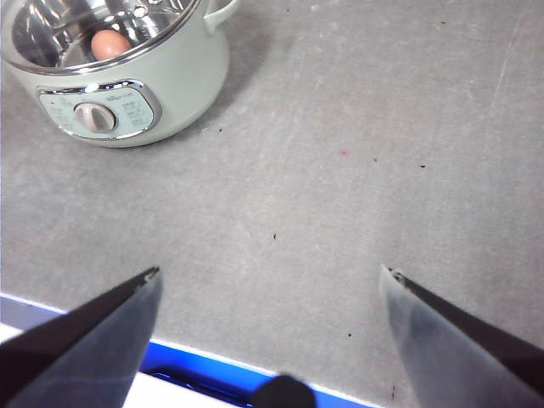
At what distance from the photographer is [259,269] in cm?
39.4

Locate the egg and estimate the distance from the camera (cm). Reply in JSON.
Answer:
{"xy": [110, 42], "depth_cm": 45.2}

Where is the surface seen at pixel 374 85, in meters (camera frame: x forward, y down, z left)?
(0.493, -0.151, -0.123)

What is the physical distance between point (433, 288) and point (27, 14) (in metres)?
0.52

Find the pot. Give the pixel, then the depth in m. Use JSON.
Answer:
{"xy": [115, 76], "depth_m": 0.367}

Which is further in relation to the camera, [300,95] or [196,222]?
[300,95]

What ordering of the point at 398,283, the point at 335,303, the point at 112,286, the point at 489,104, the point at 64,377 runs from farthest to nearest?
the point at 489,104 → the point at 112,286 → the point at 335,303 → the point at 398,283 → the point at 64,377

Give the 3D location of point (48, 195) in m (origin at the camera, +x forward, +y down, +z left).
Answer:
(0.459, -0.009, 0.275)

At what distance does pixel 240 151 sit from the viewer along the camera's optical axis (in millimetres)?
465

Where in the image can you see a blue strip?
(195, 367)

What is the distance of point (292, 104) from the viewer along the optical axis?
491 mm

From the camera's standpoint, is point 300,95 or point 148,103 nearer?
point 148,103

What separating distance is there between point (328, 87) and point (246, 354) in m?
0.34

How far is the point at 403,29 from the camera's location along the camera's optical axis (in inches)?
21.04

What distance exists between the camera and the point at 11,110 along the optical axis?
53.0 centimetres

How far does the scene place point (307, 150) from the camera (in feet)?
1.50

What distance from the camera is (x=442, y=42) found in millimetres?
515

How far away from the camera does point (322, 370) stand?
1.133 ft

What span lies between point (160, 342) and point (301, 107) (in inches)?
12.42

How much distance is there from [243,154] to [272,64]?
0.15 m
